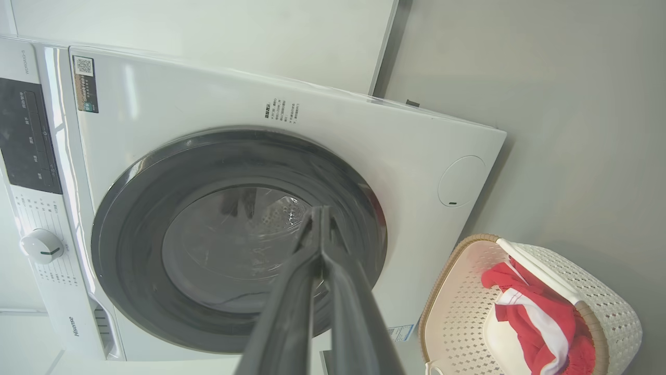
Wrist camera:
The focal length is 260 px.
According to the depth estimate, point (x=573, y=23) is 39.0 cm from the camera.
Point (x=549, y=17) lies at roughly 42.9 cm from the camera.
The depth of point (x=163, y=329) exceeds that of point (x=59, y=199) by 8.2 cm.
